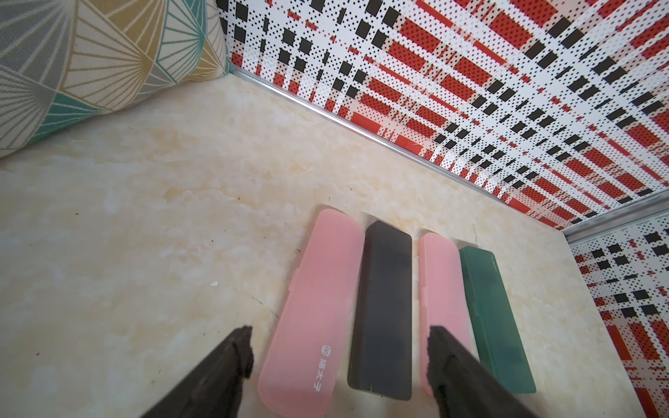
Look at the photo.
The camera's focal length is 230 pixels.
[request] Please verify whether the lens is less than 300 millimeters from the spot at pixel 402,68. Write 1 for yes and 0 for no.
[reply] 0
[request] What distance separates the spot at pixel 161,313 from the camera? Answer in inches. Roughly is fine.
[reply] 9 inches
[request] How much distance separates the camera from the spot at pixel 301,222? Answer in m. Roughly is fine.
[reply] 0.32 meters
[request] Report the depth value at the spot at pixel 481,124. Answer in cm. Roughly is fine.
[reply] 49 centimeters
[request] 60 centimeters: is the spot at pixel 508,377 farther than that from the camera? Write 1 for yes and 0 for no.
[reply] 0
